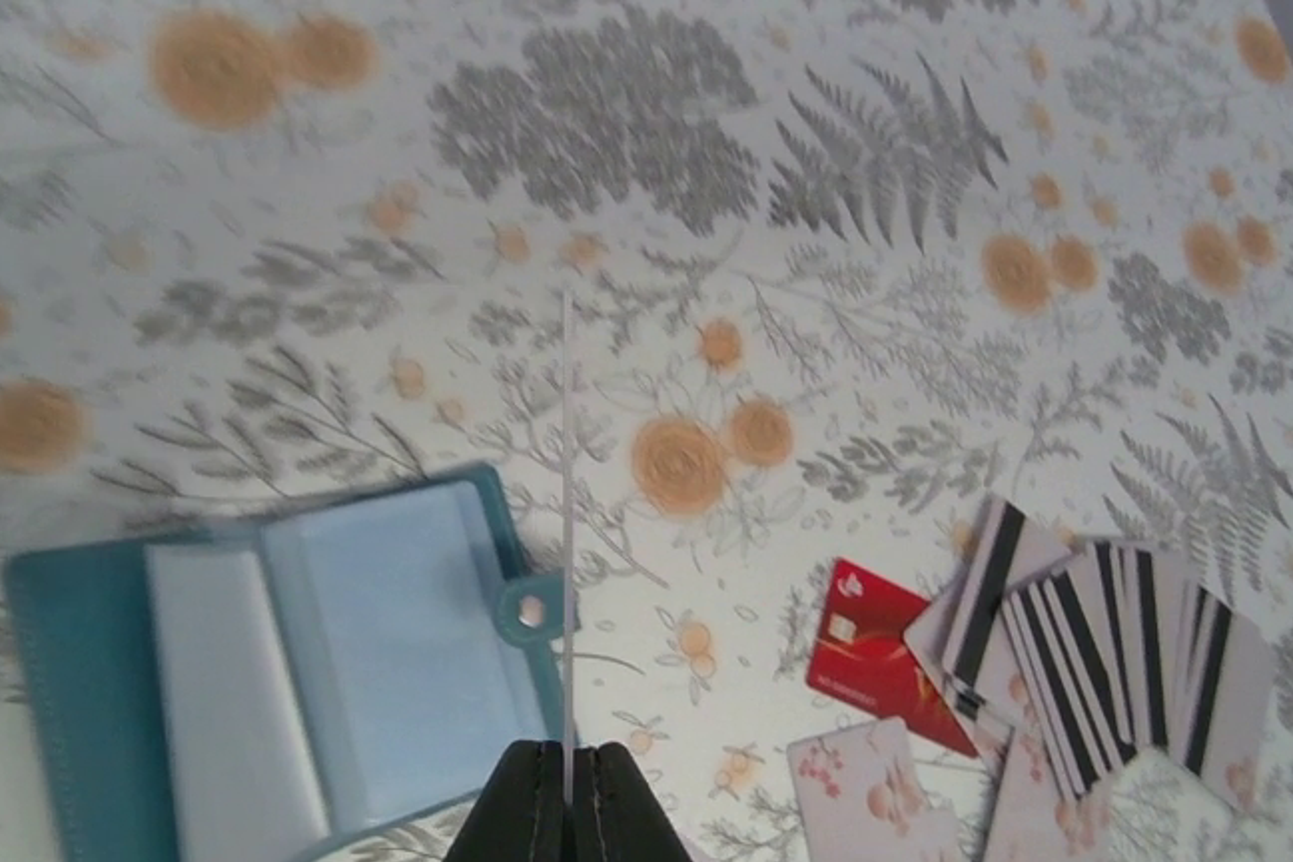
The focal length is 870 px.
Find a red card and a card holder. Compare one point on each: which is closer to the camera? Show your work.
Red card: pixel (864, 669), depth ≈ 33.7 cm
Card holder: pixel (348, 603), depth ≈ 26.8 cm
Compare the depths: 26.8 < 33.7
Closer: card holder
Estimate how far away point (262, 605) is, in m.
0.26
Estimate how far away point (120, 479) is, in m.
0.27
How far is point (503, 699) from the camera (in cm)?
27.9
